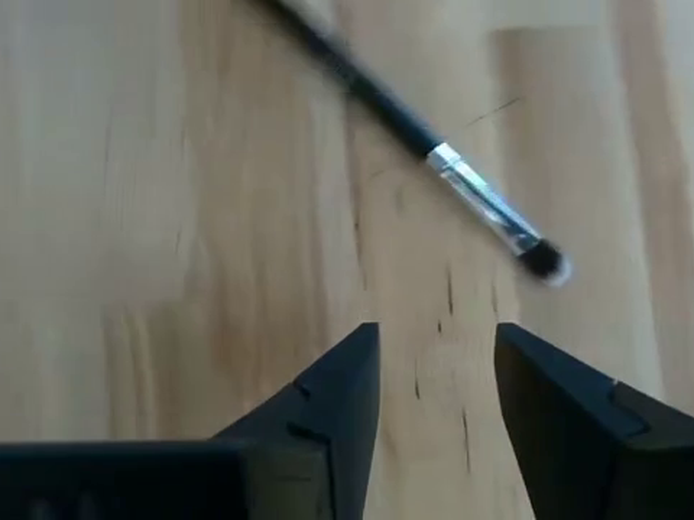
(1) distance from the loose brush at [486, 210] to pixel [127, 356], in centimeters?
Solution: 11.0 centimeters
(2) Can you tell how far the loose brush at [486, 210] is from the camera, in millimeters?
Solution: 139 millimeters
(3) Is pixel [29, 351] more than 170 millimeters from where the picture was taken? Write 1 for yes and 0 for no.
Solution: 0
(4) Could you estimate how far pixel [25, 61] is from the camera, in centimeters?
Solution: 14.2 centimeters
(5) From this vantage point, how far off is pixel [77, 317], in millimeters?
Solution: 135 millimeters
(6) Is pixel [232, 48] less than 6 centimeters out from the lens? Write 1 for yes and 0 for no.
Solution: 0
